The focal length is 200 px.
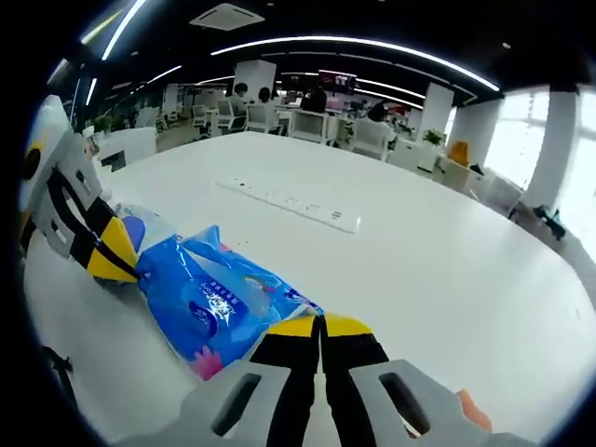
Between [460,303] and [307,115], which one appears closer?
[460,303]

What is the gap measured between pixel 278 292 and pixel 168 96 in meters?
5.892

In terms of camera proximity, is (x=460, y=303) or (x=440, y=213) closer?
(x=460, y=303)

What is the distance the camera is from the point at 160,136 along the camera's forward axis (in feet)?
10.428

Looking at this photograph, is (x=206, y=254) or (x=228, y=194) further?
(x=228, y=194)

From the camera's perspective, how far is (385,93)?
400.2cm

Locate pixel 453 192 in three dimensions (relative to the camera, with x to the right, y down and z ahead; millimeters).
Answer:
(591, -144, 672)

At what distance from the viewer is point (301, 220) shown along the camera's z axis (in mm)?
309

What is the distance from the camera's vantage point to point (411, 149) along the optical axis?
100.94 inches

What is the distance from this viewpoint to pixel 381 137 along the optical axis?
7.332 feet

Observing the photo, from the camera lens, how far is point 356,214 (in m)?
0.350

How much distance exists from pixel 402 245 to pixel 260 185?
29.6cm

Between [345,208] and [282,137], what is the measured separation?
2.360ft

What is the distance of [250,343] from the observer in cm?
8.1

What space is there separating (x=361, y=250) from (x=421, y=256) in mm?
104

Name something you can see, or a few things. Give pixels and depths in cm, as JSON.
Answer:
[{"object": "tissue pack", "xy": [219, 298], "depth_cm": 8.9}]

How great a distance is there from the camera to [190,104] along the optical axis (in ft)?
12.505

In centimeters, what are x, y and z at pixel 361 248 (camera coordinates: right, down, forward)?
(6.9, 3.1, 27.4)
